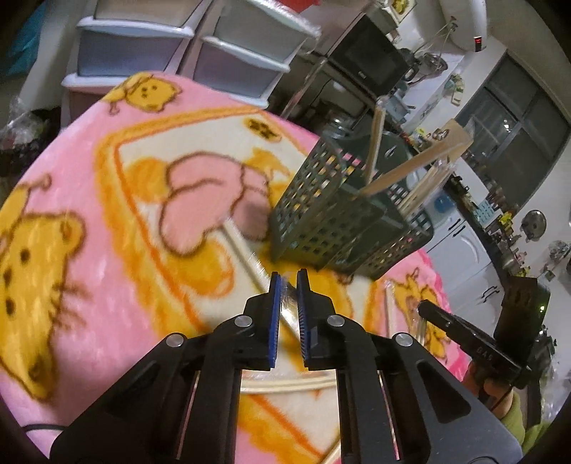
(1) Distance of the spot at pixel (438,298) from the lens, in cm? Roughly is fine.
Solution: It's 40 cm away.
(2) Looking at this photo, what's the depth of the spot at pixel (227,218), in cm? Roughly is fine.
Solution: Roughly 22 cm.
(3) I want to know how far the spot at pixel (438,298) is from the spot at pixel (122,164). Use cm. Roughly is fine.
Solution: Straight line: 62 cm.
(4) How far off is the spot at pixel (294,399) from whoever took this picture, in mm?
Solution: Around 137 mm.
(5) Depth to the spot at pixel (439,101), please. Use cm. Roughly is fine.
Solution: Close to 151 cm.
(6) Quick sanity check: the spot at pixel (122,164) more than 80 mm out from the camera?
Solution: Yes.
